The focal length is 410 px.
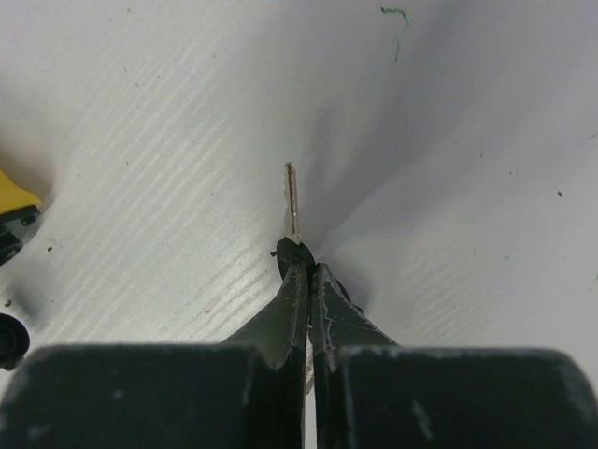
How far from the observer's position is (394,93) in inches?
5.68

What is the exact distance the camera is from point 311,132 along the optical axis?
5.91 inches

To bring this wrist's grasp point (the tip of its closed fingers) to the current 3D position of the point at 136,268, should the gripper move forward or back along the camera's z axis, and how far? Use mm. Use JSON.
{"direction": "forward", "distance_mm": 21}

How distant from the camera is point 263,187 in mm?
157

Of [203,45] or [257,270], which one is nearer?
[203,45]

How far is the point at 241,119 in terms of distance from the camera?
0.493ft

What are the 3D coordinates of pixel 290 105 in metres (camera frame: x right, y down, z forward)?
(-0.003, -0.043, 0.148)

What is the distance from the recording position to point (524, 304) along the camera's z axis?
166mm

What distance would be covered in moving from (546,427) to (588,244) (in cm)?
16.0

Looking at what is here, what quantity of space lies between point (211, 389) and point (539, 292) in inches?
6.70

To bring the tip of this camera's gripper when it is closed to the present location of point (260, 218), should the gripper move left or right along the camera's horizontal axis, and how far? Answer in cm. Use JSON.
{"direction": "left", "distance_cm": 2.0}

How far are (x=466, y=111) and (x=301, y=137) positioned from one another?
0.061 m

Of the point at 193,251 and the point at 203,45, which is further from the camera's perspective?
the point at 193,251

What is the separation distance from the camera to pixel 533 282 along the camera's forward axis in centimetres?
16.3

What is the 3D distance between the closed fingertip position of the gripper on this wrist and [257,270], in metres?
0.028

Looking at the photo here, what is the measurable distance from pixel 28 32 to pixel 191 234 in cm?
9.1

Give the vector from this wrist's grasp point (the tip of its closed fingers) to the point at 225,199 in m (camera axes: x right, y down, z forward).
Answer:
(-0.033, -0.027, 0.010)

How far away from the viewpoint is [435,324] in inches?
6.71

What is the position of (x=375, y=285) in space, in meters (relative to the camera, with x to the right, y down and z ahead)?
(0.032, 0.025, 0.167)

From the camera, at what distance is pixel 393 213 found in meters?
0.157

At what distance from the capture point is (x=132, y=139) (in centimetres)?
15.5

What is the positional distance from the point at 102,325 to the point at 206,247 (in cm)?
6.2

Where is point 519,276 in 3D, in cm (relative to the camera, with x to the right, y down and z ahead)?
(9.1, 2.1, 16.2)

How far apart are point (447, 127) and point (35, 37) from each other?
0.496 ft

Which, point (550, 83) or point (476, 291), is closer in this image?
point (550, 83)
